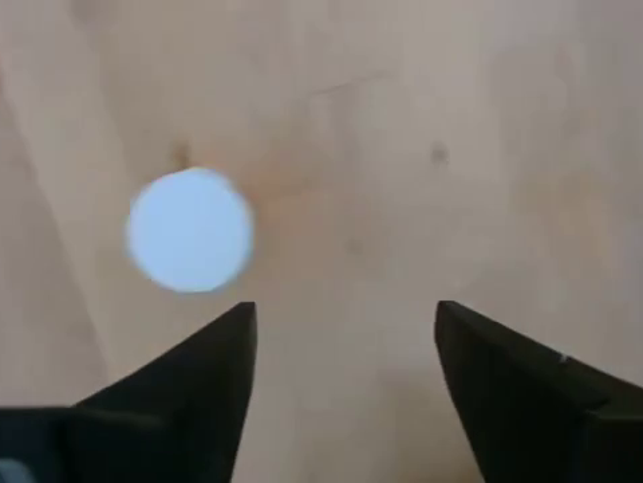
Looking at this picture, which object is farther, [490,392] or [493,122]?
[493,122]

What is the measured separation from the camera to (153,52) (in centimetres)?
20.6

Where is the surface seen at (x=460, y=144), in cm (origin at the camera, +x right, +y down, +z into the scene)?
(7.0, -5.0, 22.4)

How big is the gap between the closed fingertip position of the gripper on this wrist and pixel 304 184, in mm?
122

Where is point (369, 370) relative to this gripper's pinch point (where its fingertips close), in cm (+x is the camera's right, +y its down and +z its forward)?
(2.0, 5.1, 12.7)

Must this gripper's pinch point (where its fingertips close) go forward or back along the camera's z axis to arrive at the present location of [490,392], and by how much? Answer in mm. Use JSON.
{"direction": "back", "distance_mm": 28}

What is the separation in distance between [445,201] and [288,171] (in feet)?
0.27

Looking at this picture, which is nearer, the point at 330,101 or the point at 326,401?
the point at 330,101

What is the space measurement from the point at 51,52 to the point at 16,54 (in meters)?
0.02

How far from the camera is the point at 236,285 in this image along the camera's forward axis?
8.83 inches

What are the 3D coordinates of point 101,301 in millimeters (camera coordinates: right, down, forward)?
(-115, 31, 220)

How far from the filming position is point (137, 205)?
0.505 ft

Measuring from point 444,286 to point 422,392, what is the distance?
2.37 inches

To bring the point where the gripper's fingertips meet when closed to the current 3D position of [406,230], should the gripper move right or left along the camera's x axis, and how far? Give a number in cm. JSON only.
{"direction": "right", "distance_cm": 3.8}

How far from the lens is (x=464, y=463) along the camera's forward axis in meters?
0.25

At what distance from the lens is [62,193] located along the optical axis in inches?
8.31

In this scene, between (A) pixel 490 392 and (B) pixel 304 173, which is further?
(B) pixel 304 173

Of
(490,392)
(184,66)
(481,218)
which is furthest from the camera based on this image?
(481,218)

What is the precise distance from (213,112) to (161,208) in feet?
0.26

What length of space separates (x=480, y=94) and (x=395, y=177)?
2.33 inches

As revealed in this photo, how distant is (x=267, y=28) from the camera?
209 millimetres

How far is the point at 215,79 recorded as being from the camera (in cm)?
21.0

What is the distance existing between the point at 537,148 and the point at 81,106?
231 millimetres

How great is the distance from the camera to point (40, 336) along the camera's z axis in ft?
0.72

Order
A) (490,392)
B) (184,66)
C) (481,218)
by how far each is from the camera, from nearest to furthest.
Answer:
(490,392) → (184,66) → (481,218)

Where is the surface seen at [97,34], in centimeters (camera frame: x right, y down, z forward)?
(-10.8, -9.9, 20.3)

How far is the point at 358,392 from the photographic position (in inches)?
9.34
